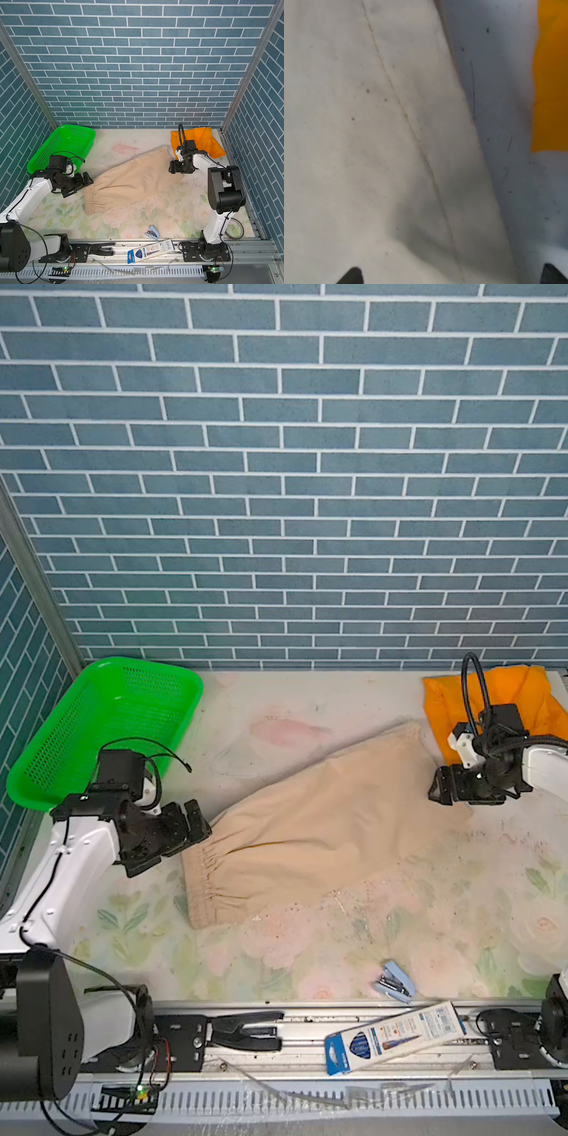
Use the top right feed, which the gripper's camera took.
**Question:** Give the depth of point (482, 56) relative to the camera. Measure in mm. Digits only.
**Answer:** 109

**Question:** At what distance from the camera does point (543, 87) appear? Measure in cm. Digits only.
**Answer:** 9

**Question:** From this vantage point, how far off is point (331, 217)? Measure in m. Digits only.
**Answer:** 0.13

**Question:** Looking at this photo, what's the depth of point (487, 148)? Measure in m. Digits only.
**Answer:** 0.11

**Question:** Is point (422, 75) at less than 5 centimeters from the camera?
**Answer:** No

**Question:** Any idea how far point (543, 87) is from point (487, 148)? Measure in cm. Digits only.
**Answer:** 4

